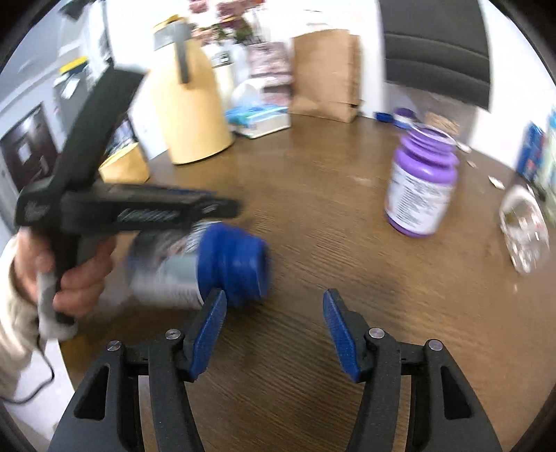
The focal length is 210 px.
**What's the range from the camera to the purple bottle seen at (420, 184), in m?**
The scene depth at the purple bottle seen at (420, 184) is 0.140m.

**How far away from the viewer does the tabletop seen at (330, 216) sit, in m?**
Relative to the camera, the tabletop seen at (330, 216) sits at a depth of 0.215m.

**Estimate the camera's range to the point at (307, 384). Give it in m.**
As far as I can tell, the point at (307, 384) is 0.109m from the camera.

**For this image, determine the depth of the point at (247, 200). Give it in m.**
Along the camera's viewing axis, the point at (247, 200) is 0.253m out.

**How far does the point at (341, 340) lie from the point of view of this shot, in m?**
The z-distance from the camera to the point at (341, 340) is 0.078m.

**Which would the camera see as farther away: the point at (202, 88) or the point at (305, 55)?**
Of the point at (202, 88) and the point at (305, 55), the camera is farther from the point at (305, 55).

